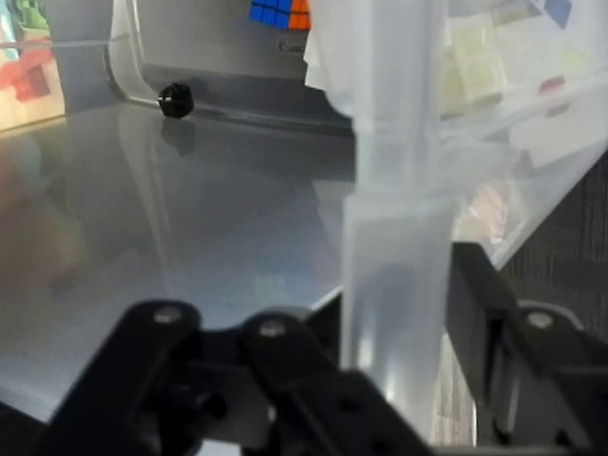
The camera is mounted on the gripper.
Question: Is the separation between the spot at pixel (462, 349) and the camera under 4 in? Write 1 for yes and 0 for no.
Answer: 0

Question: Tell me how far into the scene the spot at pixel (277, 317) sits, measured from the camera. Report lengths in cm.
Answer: 12.5 cm

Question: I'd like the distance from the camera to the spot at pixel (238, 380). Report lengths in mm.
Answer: 109 mm

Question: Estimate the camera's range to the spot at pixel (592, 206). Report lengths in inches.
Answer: 53.0 in

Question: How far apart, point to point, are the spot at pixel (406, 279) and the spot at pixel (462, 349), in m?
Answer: 0.026 m

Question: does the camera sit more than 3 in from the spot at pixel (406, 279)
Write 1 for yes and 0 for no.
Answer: 1

